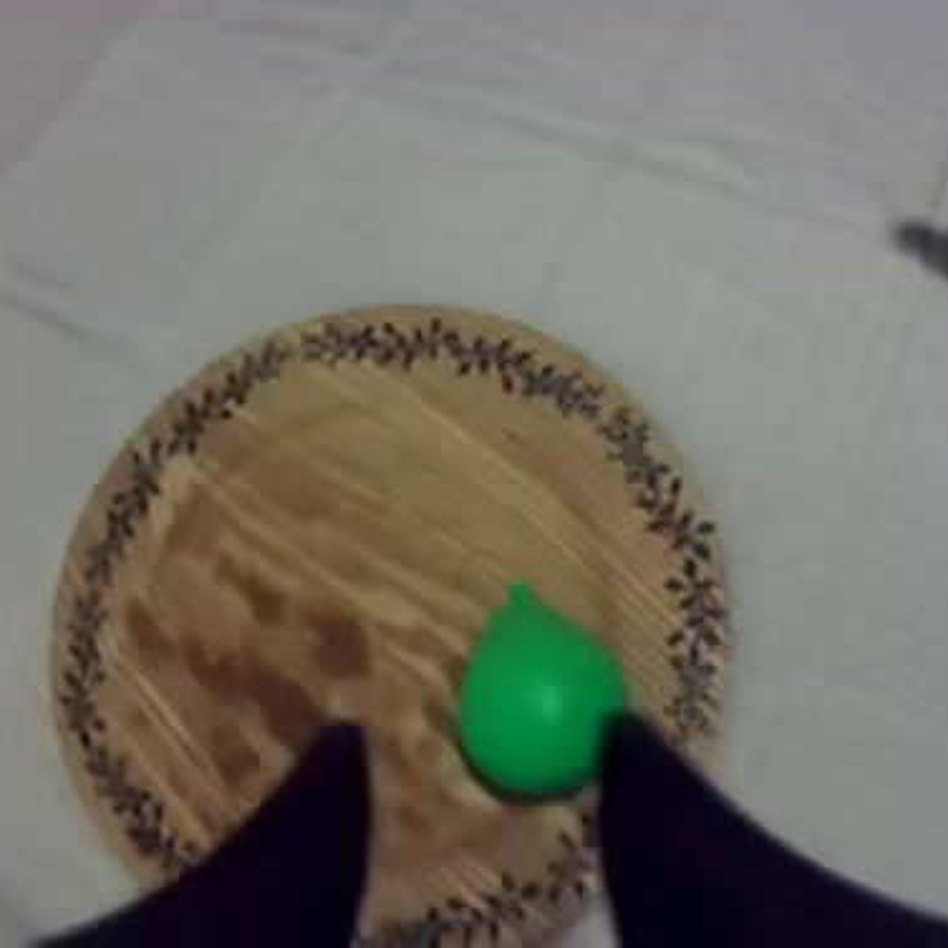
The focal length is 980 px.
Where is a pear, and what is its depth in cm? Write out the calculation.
Location: (540, 709)
Opposite edges: (502, 797), (574, 622)
Span in pixels = √((574 − 502)² + (797 − 622)²) = 189 px
True span ≈ 8.2 cm
Distance = focal length × true span / span in pixels = 980 × 8.2 / 189 = 42.5 cm
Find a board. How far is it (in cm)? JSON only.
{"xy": [273, 555], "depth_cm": 47.6}
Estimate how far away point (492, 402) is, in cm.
47.4
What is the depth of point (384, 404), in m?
0.487
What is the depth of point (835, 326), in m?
0.453
